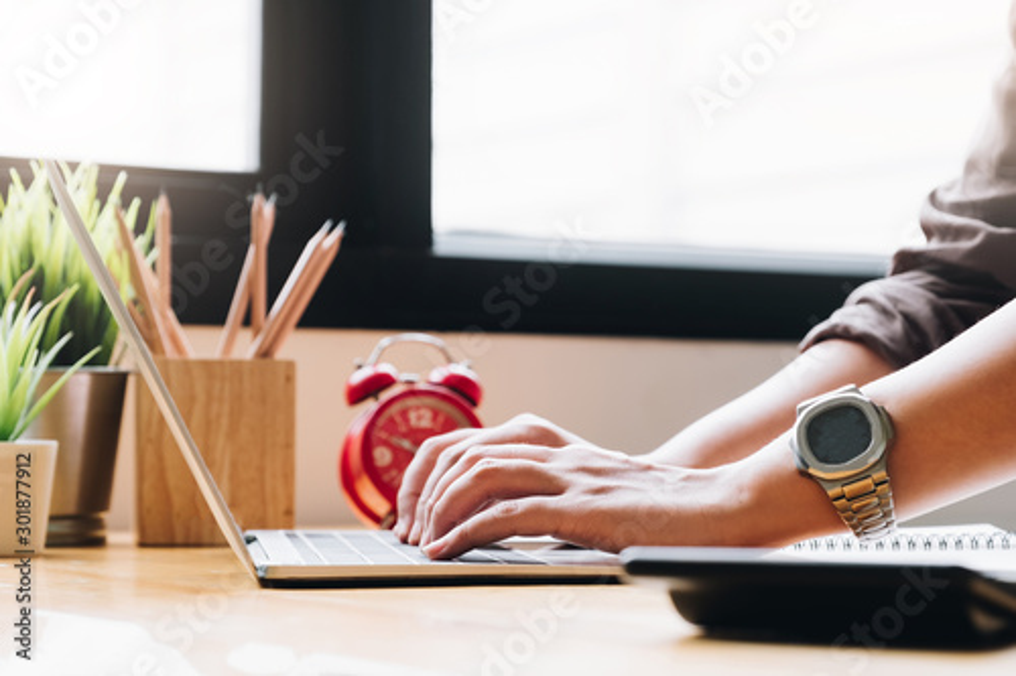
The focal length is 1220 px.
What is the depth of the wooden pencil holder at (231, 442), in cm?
110.5
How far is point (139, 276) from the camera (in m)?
1.094
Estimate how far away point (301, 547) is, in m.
0.695
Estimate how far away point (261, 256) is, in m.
1.182
